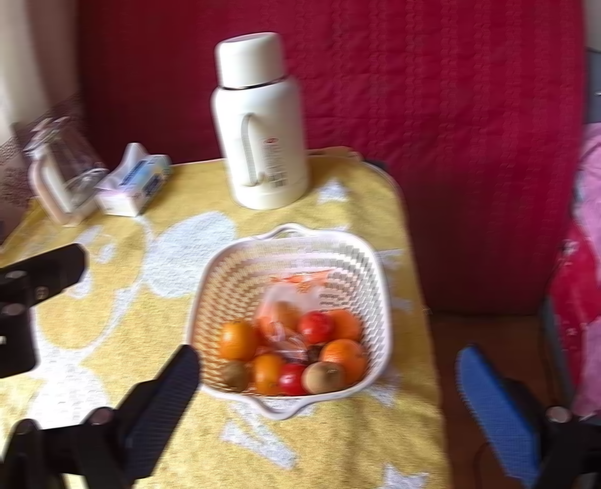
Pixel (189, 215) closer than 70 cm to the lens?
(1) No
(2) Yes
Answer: 2
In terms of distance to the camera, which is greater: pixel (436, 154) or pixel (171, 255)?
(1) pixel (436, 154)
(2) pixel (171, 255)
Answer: 1
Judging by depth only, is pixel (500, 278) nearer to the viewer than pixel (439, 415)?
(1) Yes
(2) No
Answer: 2
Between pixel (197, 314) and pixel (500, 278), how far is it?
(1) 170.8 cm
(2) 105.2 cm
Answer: 2
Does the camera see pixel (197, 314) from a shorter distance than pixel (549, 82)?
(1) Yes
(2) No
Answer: 1
